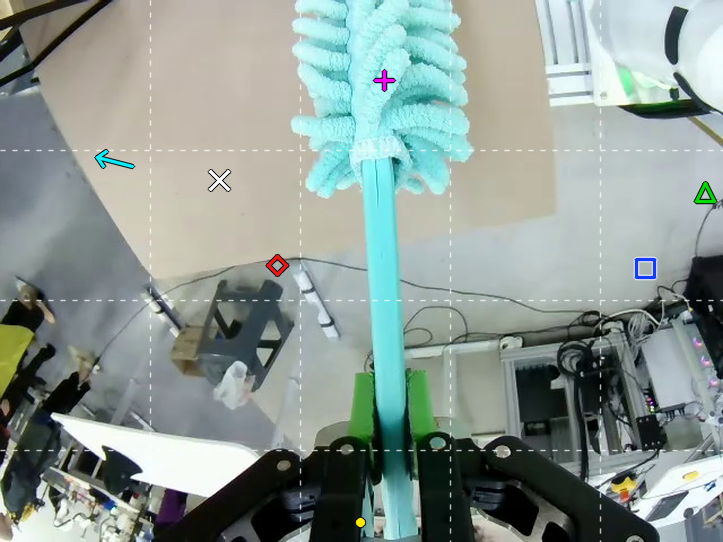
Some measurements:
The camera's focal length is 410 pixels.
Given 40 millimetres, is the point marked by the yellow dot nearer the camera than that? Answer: Nope
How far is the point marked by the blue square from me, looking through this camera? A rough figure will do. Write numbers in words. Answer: One thousand four hundred forty-nine millimetres
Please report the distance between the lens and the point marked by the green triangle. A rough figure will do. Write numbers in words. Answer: One thousand one hundred sixty millimetres
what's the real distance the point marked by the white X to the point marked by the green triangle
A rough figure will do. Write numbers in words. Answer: One thousand six hundred forty-three millimetres
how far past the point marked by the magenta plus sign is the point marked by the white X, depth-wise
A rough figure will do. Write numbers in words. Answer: Three hundred fifty-eight millimetres
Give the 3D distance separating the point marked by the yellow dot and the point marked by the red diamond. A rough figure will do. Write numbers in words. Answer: One thousand seven hundred fifty-four millimetres
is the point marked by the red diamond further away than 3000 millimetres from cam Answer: Nope
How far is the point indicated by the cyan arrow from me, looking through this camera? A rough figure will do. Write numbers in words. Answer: Four hundred sixty-three millimetres
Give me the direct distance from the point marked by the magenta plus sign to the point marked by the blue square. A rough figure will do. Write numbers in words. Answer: One thousand seven hundred seventy-five millimetres
